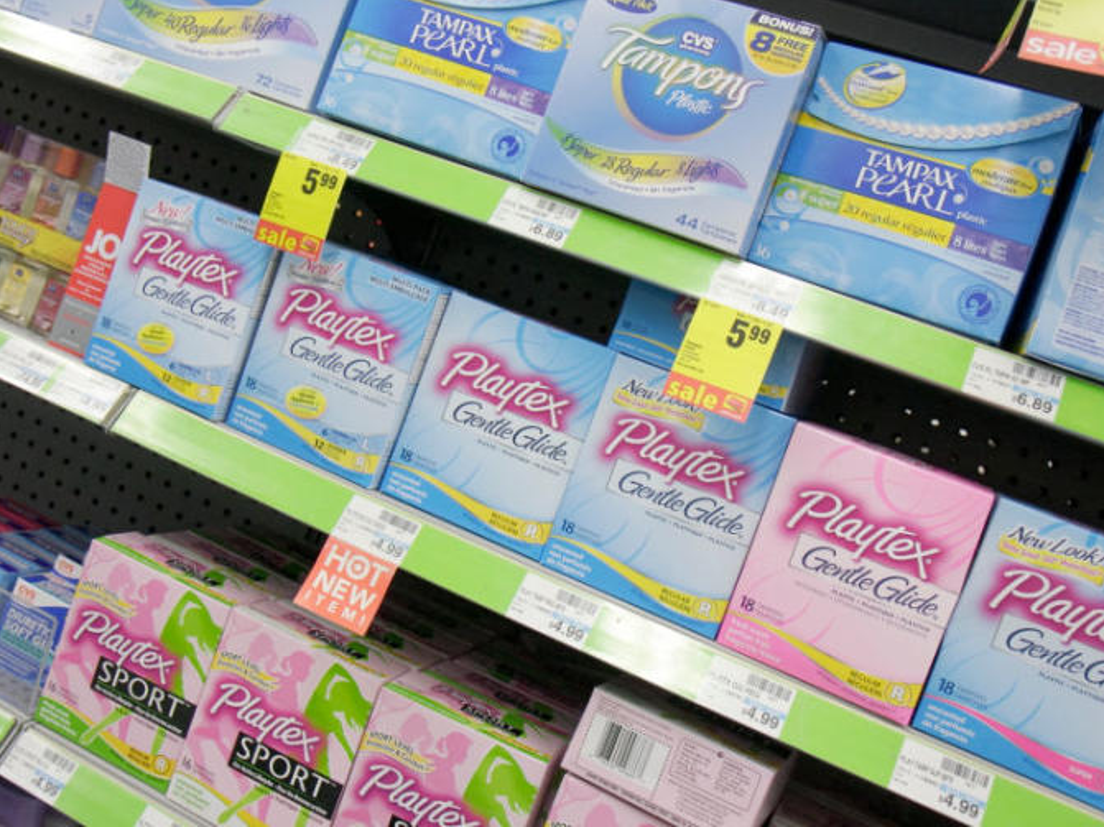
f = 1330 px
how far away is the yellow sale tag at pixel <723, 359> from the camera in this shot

Its depth is about 71.1 centimeters.

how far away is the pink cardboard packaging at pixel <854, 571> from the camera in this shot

Its depth is about 70.7 centimeters.

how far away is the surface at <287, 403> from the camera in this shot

Its depth is about 81.8 centimeters.

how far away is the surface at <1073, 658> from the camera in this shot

Its depth is about 67.6 centimeters.

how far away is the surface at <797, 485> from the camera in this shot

Its depth is about 72.1 centimeters.

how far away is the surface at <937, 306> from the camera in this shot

Its depth is about 70.5 centimeters.

